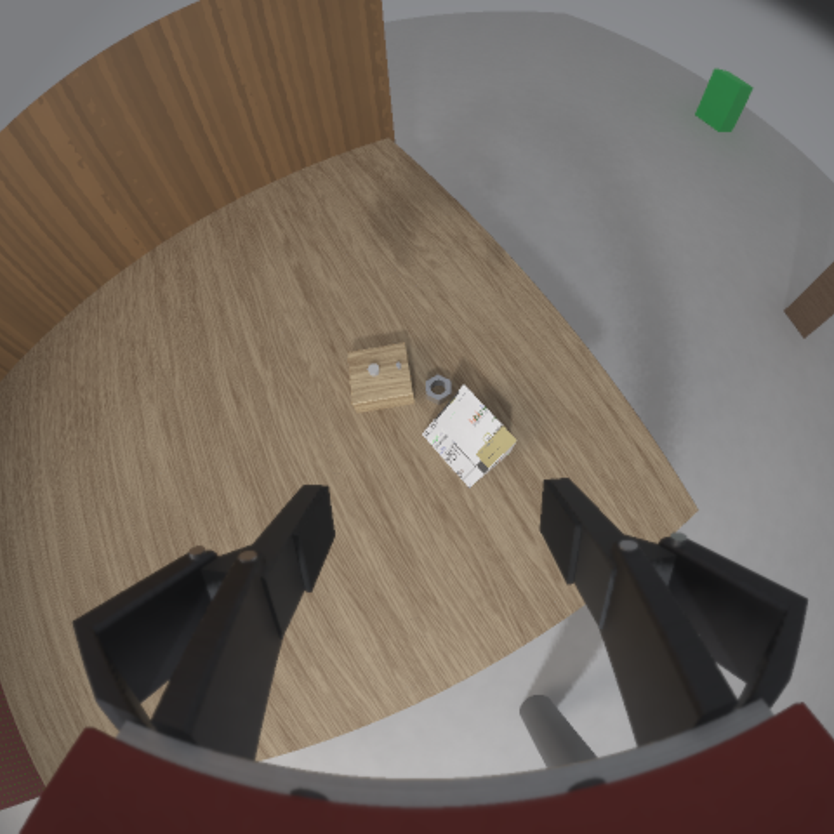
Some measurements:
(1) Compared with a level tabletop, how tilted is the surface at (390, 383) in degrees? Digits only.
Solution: 0
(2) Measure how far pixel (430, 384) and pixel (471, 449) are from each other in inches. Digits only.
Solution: 3.2
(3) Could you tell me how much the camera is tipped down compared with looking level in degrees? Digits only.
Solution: 69
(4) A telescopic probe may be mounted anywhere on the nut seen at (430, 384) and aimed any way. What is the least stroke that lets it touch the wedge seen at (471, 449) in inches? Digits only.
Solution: 0.4
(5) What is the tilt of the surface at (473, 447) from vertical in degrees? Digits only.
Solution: 52
